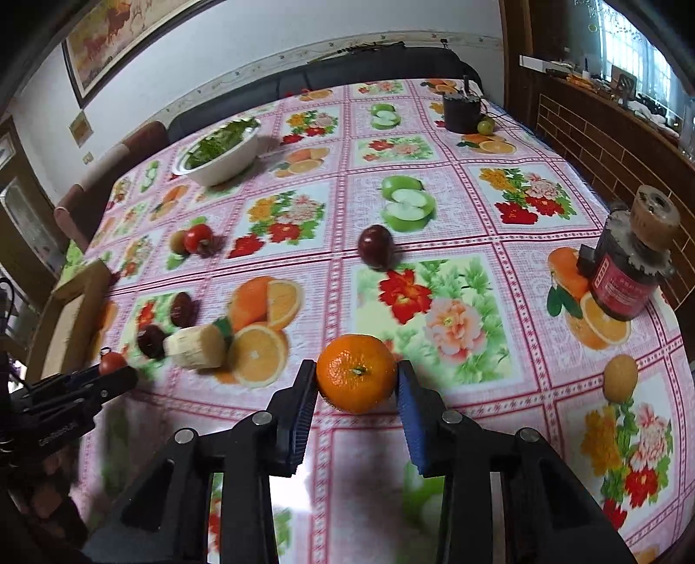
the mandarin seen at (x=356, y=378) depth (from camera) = 4in
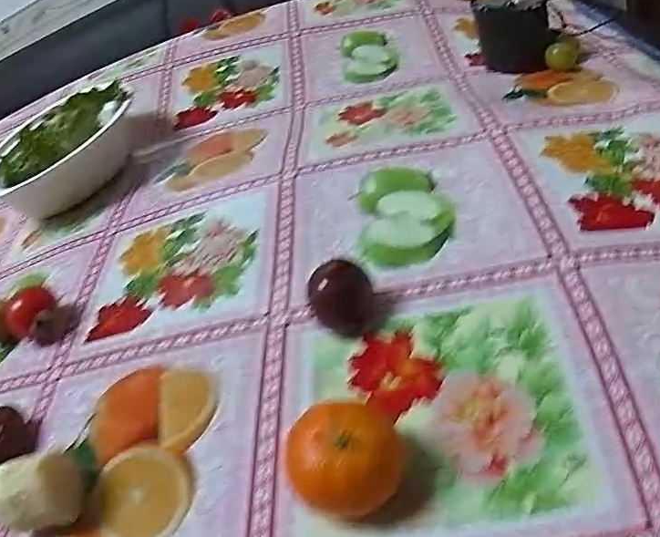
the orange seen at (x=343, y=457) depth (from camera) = 6in
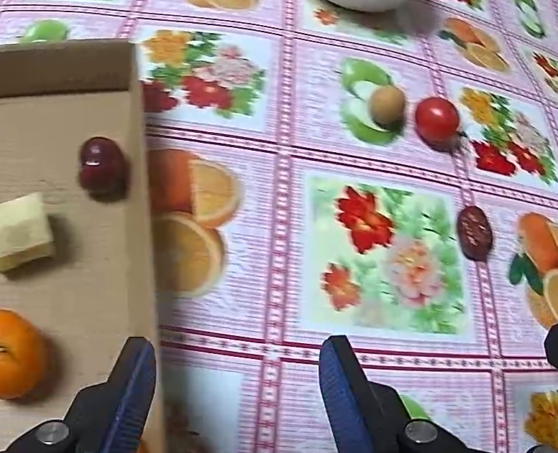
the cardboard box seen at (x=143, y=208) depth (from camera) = 7in
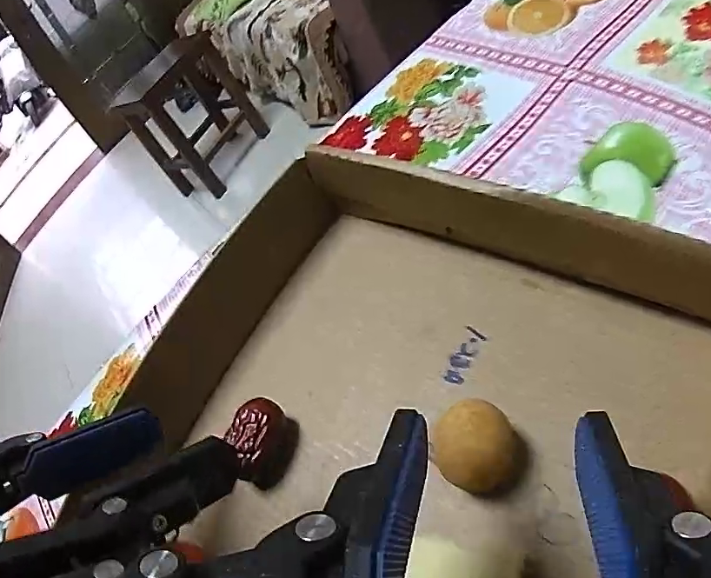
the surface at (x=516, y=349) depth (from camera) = 7in
